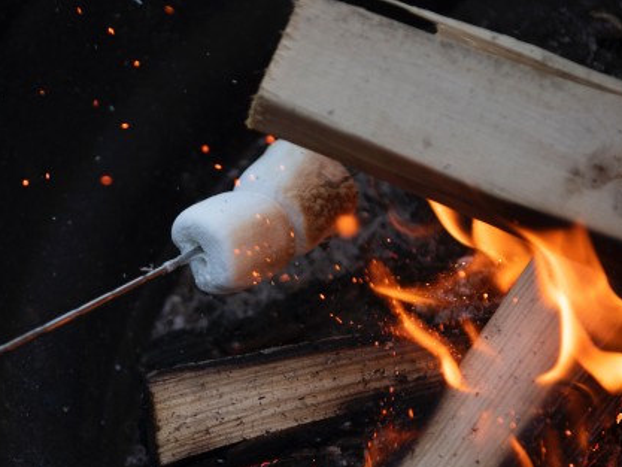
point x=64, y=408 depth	72.3 cm
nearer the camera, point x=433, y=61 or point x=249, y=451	point x=433, y=61
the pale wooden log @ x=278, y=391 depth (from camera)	70.8 cm
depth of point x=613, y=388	66.8 cm
